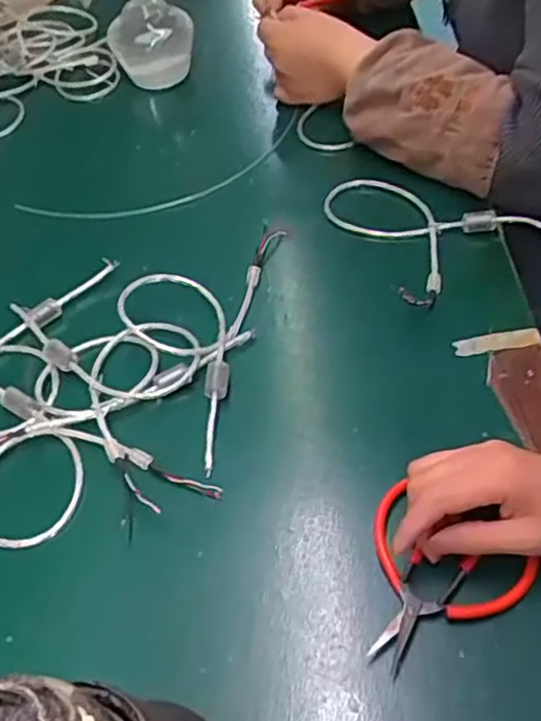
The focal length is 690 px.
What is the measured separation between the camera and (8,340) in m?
0.55

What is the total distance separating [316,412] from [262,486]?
0.227 ft

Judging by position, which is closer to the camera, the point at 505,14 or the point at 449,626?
the point at 449,626

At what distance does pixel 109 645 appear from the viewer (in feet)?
1.31

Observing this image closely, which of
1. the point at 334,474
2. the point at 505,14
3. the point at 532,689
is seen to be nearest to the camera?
the point at 532,689

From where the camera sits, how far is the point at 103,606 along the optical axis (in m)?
0.41

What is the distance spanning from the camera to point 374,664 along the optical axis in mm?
369

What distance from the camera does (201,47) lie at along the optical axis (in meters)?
1.08

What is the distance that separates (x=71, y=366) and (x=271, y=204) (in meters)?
0.26

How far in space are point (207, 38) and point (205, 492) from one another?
84.6 centimetres

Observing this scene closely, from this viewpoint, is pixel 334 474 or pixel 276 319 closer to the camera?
pixel 334 474

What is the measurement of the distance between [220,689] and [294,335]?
258 mm

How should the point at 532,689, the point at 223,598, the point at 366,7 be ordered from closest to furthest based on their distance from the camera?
the point at 532,689 → the point at 223,598 → the point at 366,7

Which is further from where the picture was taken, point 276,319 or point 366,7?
point 366,7

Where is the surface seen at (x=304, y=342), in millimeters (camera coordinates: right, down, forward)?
(26, -14, 525)

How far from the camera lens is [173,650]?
39.2 cm

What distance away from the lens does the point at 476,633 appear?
14.55 inches

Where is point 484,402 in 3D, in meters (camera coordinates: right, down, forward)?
(0.148, 0.029, 0.471)

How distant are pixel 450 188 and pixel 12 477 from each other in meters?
0.42

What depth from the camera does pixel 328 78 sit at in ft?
2.25

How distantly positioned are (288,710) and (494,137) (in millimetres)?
447

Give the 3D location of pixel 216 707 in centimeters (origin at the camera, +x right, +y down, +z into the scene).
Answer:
(-3.0, 18.9, 36.7)

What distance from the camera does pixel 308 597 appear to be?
1.307ft
